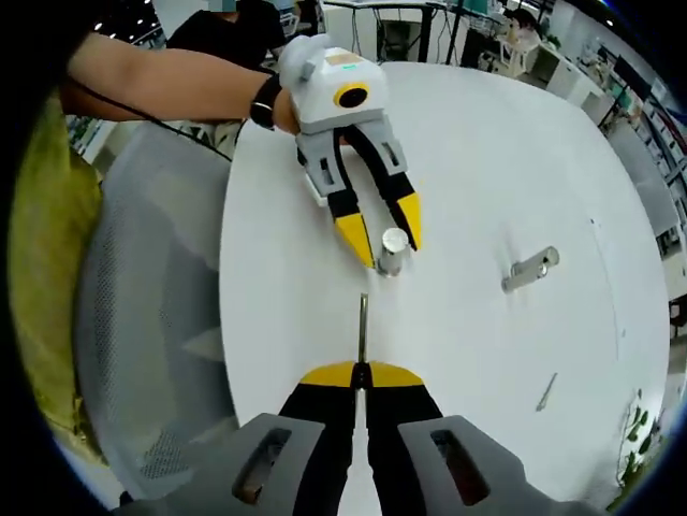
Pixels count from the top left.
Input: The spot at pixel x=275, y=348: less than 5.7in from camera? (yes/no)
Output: no
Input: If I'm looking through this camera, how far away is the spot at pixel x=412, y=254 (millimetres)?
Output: The spot at pixel x=412, y=254 sits about 226mm away.
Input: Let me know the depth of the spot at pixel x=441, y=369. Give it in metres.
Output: Roughly 0.189m.
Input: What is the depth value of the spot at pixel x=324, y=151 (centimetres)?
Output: 17.3cm or so.
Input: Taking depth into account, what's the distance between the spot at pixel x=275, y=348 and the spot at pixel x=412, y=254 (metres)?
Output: Straight line: 0.166m.
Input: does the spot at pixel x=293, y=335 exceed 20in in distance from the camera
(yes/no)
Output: no
